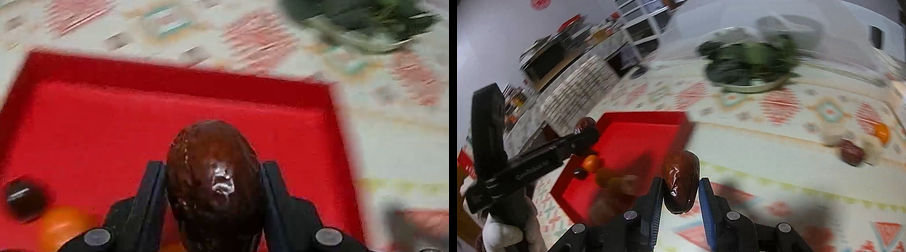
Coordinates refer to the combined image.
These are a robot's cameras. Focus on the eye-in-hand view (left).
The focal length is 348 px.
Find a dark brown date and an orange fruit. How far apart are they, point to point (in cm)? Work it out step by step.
Dark brown date: at (214, 197), depth ≈ 9.6 cm
Orange fruit: at (61, 227), depth ≈ 15.2 cm
Gap across the image ≈ 8.7 cm
Depth gap = 15.2 − 9.6 = 5.6 cm
Straight-line distance = √(gap across the image² + depth gap²) = √(8.7² + 5.6²) = 10.3 cm
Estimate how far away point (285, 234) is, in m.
0.081
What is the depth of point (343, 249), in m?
0.071
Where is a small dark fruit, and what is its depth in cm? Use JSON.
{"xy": [25, 198], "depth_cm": 16.3}
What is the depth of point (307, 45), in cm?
33.5
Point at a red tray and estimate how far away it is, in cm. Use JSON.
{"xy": [79, 95], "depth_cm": 24.6}
